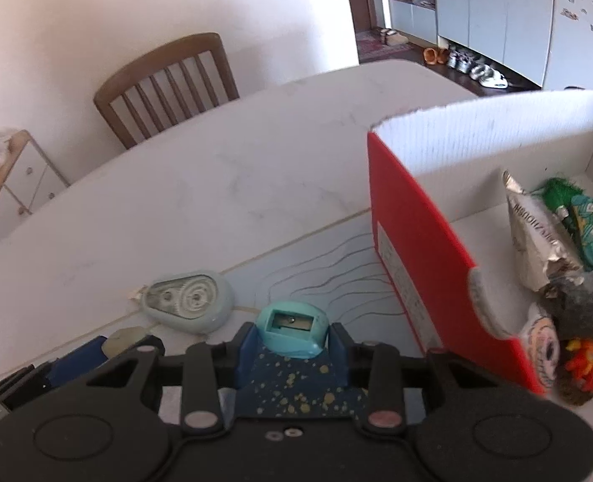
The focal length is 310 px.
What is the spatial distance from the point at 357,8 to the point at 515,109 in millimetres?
2979

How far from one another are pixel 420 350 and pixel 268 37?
1.11 m

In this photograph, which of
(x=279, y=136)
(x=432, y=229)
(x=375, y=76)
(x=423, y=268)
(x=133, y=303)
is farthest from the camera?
(x=375, y=76)

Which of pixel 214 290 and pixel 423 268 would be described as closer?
pixel 423 268

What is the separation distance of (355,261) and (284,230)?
67 mm

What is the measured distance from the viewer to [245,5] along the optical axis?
2.694ft

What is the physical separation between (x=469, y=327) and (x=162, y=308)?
214mm

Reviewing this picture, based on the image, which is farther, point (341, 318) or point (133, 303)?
point (133, 303)

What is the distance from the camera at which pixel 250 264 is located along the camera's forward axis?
25.1 centimetres

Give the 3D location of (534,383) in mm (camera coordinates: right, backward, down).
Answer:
(74, -68, 43)

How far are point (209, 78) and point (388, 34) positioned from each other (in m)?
2.05

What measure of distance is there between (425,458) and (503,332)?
6.4 cm

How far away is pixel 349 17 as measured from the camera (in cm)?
96.4

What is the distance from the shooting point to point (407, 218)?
0.466 ft

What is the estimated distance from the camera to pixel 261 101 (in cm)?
41.3

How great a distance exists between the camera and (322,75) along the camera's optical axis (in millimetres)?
430

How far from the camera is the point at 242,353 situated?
0.10m

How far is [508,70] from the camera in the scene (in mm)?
1473

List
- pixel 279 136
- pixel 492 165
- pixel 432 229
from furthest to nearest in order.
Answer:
pixel 279 136, pixel 492 165, pixel 432 229

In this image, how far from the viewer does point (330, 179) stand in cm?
29.0

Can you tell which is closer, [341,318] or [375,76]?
[341,318]

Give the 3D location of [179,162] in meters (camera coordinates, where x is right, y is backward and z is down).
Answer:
(-0.147, -0.367, -0.101)

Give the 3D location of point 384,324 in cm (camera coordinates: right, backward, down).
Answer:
(5.9, -19.9, 5.6)
